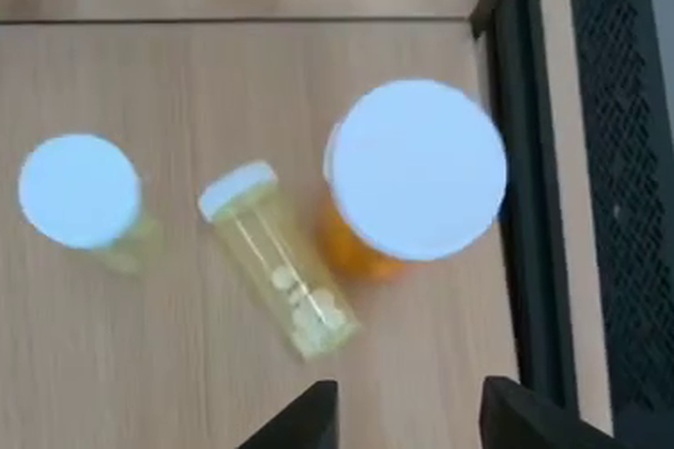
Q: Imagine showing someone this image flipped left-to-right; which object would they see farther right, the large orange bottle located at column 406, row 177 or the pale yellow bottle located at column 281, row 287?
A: the pale yellow bottle
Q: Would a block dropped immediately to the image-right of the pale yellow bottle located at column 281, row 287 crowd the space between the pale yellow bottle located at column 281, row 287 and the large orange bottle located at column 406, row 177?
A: yes
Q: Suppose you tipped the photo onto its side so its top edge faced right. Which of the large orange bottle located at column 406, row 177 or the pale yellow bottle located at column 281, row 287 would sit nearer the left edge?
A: the pale yellow bottle
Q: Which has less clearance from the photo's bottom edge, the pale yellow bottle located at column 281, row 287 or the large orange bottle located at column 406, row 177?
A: the pale yellow bottle
